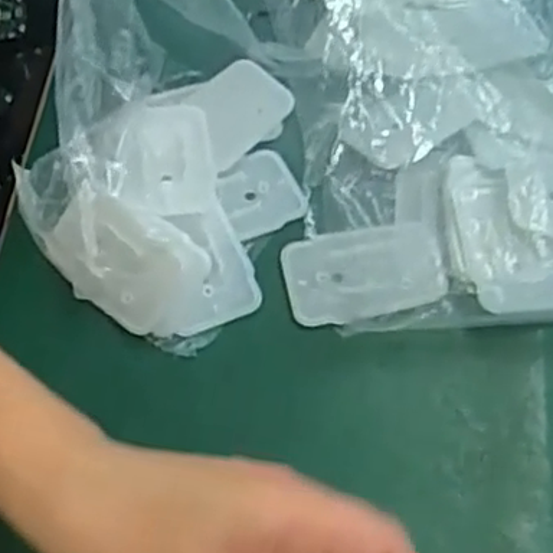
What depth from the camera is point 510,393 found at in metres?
0.367

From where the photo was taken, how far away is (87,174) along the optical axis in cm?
37.6

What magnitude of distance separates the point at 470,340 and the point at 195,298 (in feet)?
0.402

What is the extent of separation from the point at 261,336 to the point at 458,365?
3.38 inches

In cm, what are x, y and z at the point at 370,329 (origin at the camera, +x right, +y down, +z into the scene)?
(4.0, 2.3, 38.0)

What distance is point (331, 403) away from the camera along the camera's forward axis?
0.371 metres

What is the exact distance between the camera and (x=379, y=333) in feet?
1.246

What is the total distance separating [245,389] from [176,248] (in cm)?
6.8

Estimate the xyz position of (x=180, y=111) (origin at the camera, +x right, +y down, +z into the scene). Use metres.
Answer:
(-0.048, -0.081, 0.429)

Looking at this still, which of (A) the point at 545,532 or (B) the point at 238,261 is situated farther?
(B) the point at 238,261

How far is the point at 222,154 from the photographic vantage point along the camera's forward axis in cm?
41.9

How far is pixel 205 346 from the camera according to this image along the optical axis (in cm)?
37.8

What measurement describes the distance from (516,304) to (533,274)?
0.014m

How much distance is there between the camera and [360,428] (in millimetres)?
365

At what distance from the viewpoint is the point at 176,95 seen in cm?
43.7

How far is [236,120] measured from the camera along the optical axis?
0.425 meters

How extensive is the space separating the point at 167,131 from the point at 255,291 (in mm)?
93

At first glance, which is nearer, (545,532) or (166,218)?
(545,532)

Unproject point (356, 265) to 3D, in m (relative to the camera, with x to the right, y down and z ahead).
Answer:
(0.035, -0.005, 0.393)

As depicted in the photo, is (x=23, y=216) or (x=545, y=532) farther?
(x=23, y=216)
